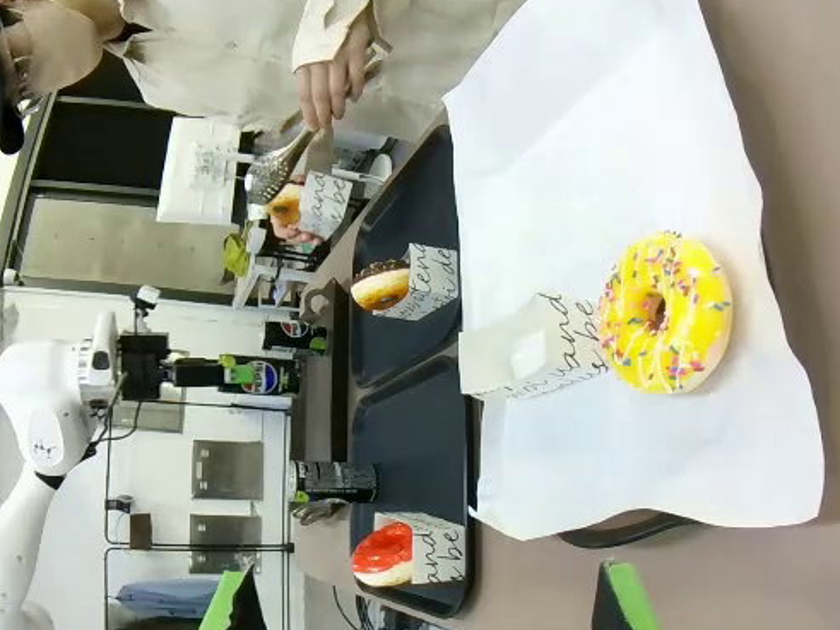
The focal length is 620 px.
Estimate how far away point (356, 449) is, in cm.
85.9
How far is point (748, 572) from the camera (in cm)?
29.9
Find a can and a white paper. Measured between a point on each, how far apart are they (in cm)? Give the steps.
Can: at (315, 483), depth ≈ 77.4 cm
White paper: at (597, 129), depth ≈ 41.0 cm
Offset in the image plane ≈ 39.6 cm
Depth offset = 77.4 - 41.0 = 36.4 cm
Total distance = √(offset in the image plane² + depth offset²) = √(39.6² + 36.4²) = 53.8 cm
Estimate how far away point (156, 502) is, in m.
4.113
